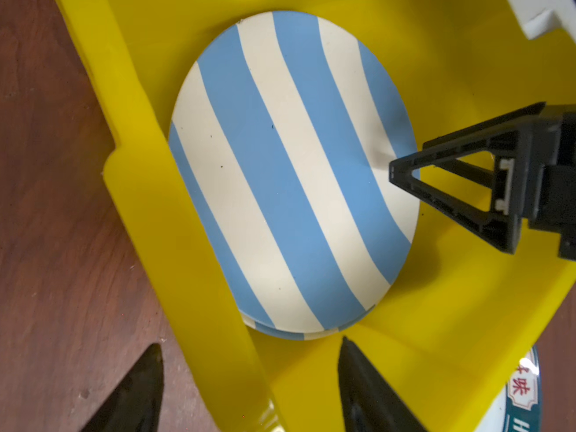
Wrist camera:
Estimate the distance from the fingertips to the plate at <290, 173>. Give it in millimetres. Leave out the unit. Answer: 123
